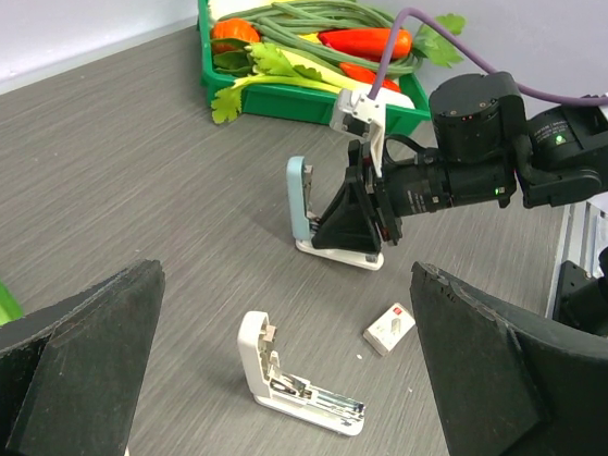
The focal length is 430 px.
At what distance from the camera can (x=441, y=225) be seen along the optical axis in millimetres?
619

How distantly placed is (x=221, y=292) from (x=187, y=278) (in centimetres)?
3.7

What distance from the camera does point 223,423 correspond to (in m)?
0.364

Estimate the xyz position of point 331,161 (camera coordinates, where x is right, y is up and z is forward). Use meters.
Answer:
(0.039, 0.097, 0.622)

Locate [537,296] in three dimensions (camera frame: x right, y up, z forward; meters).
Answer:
(0.325, -0.095, 0.597)

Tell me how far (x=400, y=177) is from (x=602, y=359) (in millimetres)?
355

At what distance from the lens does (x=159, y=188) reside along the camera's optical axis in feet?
1.599

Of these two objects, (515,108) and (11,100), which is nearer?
(515,108)

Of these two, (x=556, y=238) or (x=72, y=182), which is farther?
(x=556, y=238)

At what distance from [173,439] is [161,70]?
497 mm

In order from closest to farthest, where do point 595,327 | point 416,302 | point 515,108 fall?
1. point 416,302
2. point 515,108
3. point 595,327

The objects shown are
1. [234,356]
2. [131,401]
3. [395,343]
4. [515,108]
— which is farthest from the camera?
[395,343]

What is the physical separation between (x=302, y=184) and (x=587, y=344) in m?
0.374

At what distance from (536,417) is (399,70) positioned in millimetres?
695

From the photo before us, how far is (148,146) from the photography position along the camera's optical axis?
520 millimetres

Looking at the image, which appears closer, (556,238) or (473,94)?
(473,94)

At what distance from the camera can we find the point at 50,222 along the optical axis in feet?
1.368

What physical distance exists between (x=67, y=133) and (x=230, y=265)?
0.821 feet

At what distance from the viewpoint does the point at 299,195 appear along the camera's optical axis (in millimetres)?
446

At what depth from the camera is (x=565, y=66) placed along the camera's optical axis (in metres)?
0.683

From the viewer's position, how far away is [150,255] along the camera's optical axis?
43.4 centimetres

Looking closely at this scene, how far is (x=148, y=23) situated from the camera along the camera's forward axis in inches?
26.74

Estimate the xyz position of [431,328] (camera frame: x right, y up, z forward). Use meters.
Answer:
(0.038, -0.030, 0.130)
